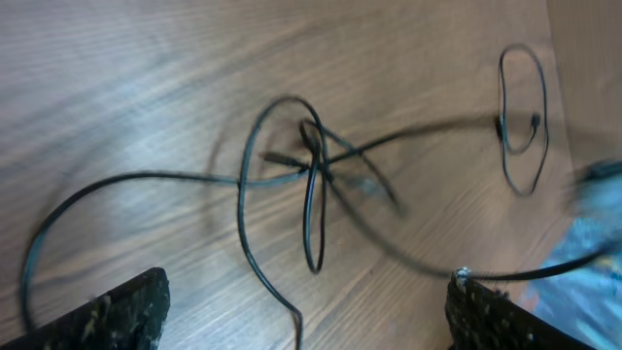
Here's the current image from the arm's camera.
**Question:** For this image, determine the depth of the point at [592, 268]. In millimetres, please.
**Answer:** Around 815 millimetres.

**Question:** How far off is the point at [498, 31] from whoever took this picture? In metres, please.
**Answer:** Around 0.544 metres.

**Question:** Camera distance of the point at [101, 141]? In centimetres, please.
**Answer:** Around 23.3 centimetres.

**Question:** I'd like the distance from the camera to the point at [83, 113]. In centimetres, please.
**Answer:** Around 22.7 centimetres.

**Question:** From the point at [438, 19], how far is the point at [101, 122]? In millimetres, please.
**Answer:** Around 446 millimetres.

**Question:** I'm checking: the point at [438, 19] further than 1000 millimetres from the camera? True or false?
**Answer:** False.

